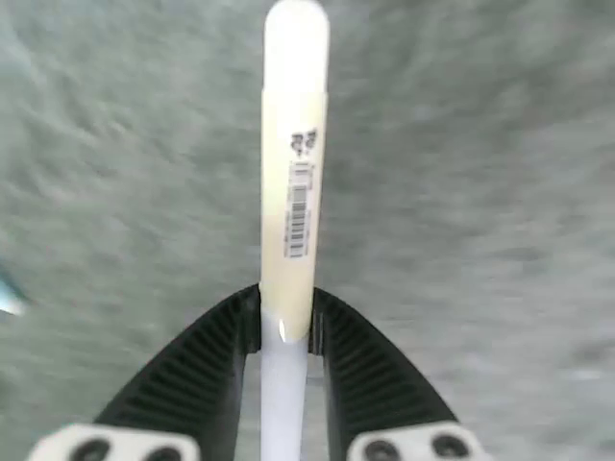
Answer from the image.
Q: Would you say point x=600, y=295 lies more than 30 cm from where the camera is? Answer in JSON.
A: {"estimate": false}
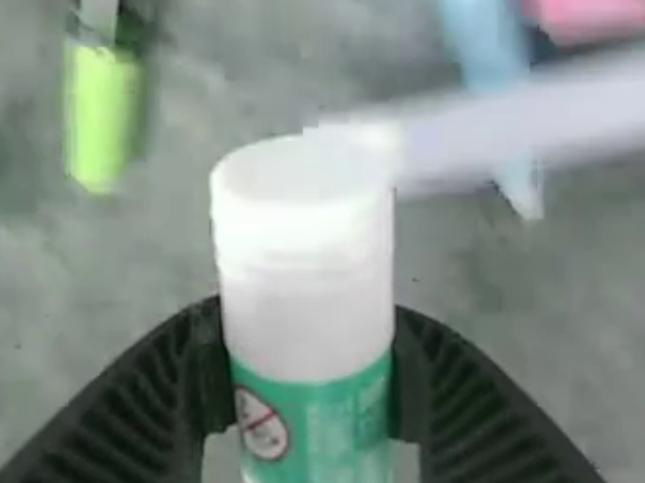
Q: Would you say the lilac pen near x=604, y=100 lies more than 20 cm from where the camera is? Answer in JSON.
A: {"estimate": false}
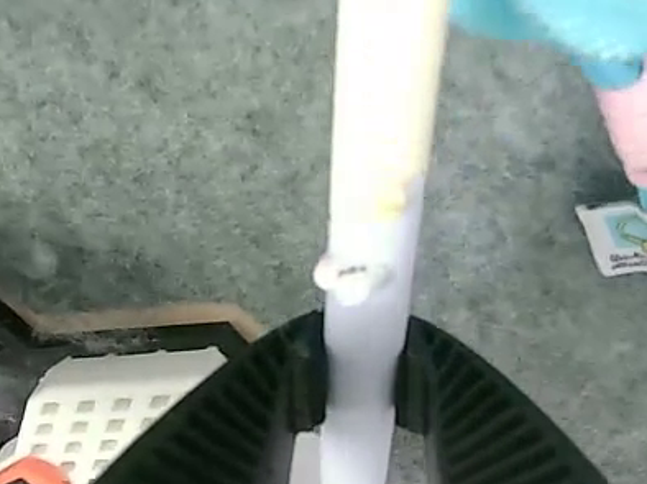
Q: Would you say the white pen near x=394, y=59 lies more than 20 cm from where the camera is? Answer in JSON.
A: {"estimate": false}
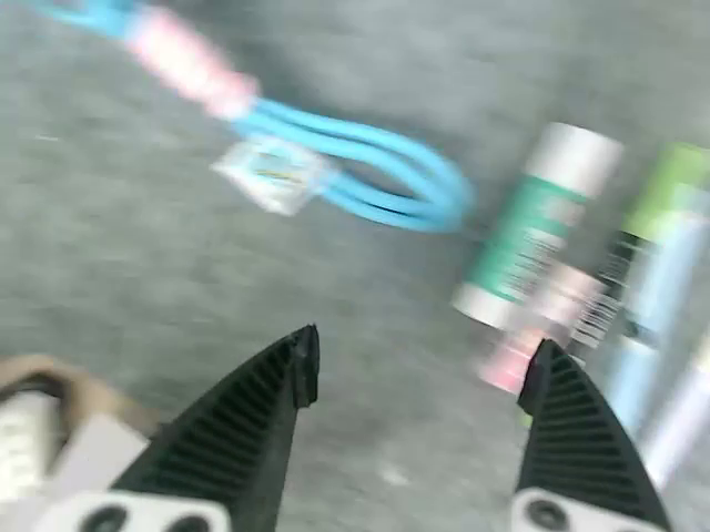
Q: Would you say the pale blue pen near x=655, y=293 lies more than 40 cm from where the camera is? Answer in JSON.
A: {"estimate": false}
